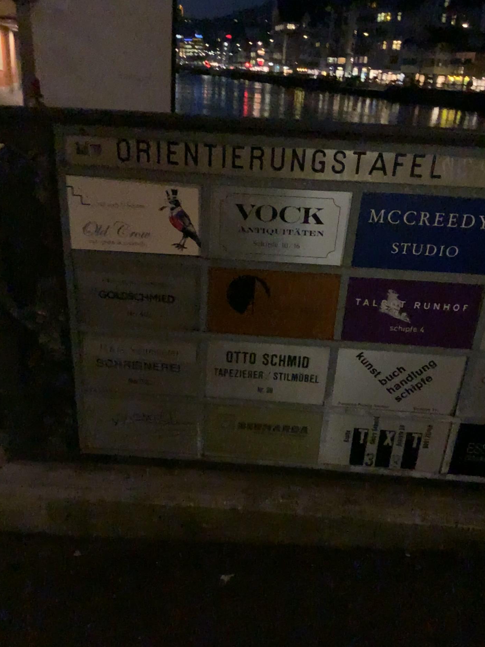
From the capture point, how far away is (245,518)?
1599mm

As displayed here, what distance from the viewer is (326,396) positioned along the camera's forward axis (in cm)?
151

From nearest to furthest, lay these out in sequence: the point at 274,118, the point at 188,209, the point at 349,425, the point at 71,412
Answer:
the point at 274,118 → the point at 188,209 → the point at 349,425 → the point at 71,412

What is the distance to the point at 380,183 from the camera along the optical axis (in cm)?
128

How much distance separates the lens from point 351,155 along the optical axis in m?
1.25

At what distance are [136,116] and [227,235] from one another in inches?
13.6

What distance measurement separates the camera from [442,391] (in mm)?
1492

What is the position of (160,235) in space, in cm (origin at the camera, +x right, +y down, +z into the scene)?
(-20, -22, 136)

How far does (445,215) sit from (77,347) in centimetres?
101

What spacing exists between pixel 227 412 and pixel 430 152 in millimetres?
849

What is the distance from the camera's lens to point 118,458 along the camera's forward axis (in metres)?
1.68

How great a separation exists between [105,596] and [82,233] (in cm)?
95

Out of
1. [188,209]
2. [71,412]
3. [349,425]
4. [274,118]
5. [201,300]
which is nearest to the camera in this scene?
[274,118]

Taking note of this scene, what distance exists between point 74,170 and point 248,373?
2.22 ft

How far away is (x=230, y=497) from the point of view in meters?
1.58

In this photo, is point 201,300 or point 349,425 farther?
point 349,425

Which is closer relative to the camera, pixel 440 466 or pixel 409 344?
pixel 409 344

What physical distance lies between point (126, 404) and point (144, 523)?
14.5 inches

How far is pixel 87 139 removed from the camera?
1.28 meters

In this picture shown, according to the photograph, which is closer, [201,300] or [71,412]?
[201,300]

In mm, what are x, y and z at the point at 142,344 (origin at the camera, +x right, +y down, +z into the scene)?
(-273, 58, 1489)

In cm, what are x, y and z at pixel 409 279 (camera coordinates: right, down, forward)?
(41, -11, 136)

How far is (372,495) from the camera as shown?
1.62m
